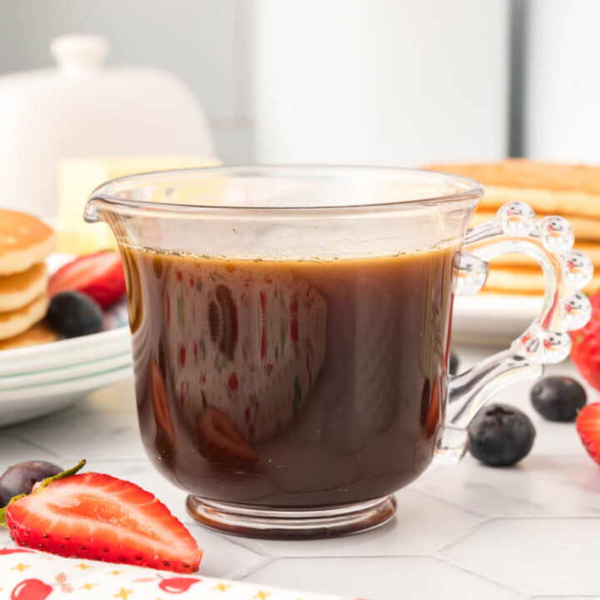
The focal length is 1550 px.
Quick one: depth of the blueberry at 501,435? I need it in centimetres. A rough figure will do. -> 37 centimetres
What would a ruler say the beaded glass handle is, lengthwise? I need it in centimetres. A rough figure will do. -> 6 centimetres
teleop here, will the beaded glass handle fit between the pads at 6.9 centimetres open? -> Yep
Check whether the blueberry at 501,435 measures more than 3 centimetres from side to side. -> Nope
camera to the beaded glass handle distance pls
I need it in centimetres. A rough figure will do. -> 34 centimetres
